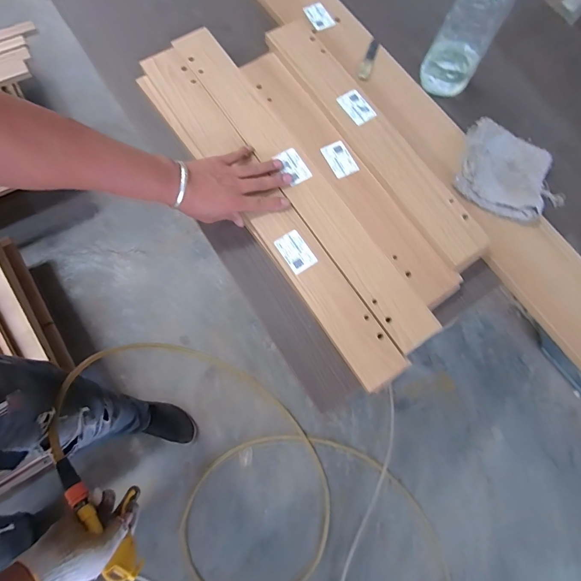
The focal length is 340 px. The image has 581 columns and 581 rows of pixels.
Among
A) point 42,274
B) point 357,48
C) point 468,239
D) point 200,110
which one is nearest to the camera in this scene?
point 468,239

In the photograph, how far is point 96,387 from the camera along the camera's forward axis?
2.593 ft

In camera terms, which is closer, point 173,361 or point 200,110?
point 200,110

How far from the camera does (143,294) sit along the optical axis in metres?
1.179

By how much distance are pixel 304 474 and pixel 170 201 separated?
0.929m

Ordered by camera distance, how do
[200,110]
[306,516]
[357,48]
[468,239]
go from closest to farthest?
[468,239], [200,110], [357,48], [306,516]

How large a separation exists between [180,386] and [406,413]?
2.412 ft

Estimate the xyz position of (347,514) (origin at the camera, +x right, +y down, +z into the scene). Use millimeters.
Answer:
(171, 671, 1025)

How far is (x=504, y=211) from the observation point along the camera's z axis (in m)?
0.549

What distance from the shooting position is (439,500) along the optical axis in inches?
40.29

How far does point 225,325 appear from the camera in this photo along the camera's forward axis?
3.761ft

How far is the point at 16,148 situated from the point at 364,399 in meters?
1.029

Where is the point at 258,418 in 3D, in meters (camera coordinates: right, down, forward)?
(-0.102, 0.403, 1.081)

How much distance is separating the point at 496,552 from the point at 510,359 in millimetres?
573

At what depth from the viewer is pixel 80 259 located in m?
1.183

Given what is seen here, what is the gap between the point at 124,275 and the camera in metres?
1.183

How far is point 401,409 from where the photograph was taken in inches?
43.93

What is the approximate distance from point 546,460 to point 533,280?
0.890m

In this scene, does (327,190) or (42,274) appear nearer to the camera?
(327,190)

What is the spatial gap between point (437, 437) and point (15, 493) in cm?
124.7

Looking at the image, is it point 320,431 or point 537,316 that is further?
point 320,431

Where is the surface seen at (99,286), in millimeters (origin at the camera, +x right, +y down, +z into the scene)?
(-651, -12, 1167)

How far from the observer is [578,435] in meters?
1.101
